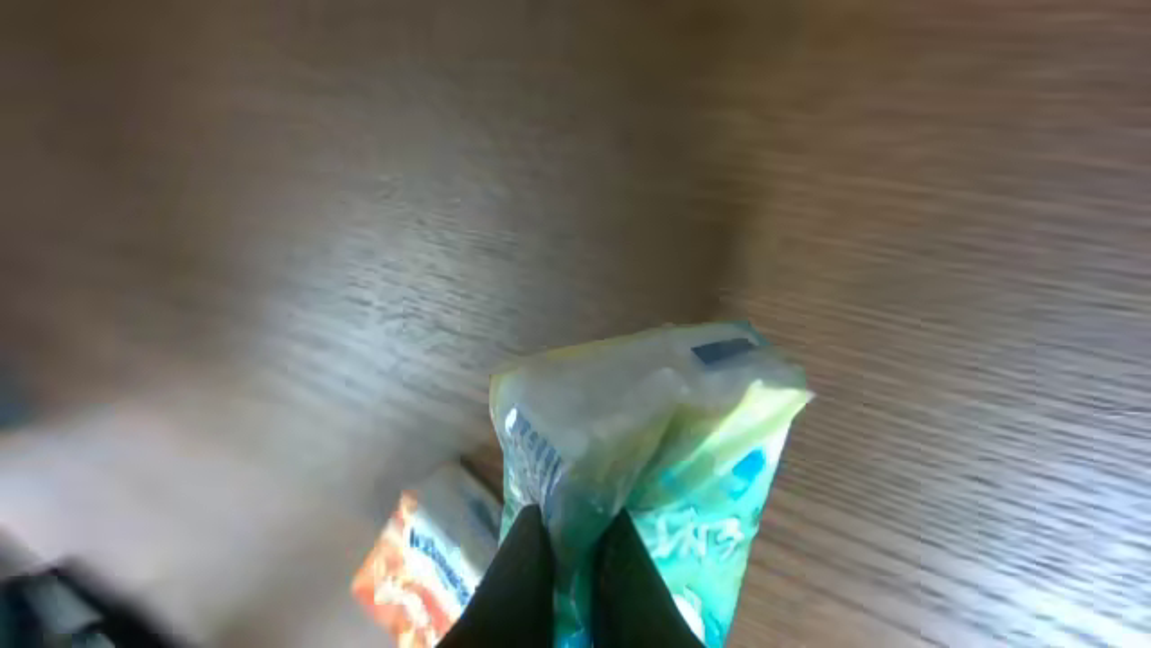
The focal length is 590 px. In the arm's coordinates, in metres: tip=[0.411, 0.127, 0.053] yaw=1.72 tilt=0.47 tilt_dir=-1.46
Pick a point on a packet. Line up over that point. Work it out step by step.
Packet: at (641, 438)
Going straight down, the gripper lands at: (682, 376)
Gap right in the image ~ 0.010 m (measured in the arm's xy plane; from this camera angle, the point appears left of the landing spot)
Gap up in the image ~ 0.021 m (measured in the arm's xy plane; from this camera angle, the point appears below the landing spot)
Image right, in the arm's axes = (cos(yaw), sin(yaw)) = (cos(1.72), sin(1.72)) = (-0.149, 0.989)
Image up, in the arm's axes = (-sin(yaw), cos(yaw)) = (-0.989, -0.149)
Move = gap right * image right + gap up * image up = 0.010 * (-0.149, 0.989) + 0.021 * (-0.989, -0.149) = (-0.022, 0.007) m
Goal = tip + move = (0.411, 0.127) + (-0.022, 0.007) = (0.389, 0.134) m
Length of the move = sqrt((-0.022)**2 + 0.007**2) = 0.023 m
Already lined up (within 0.02 m)? 0.023 >= 0.02, so no
